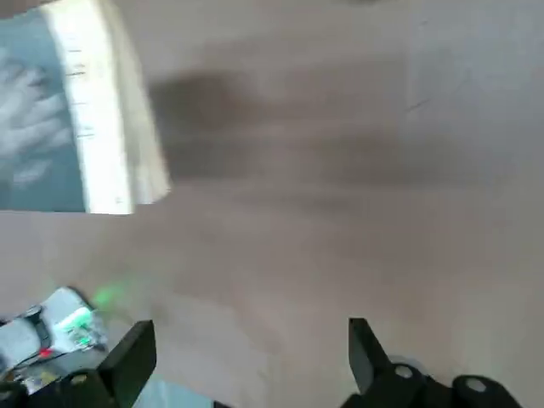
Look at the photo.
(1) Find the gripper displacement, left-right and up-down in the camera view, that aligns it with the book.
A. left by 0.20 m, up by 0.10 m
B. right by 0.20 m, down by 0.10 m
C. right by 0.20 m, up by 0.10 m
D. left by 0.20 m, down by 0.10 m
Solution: A.
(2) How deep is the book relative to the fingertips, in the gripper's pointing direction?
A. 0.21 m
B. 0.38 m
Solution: A.
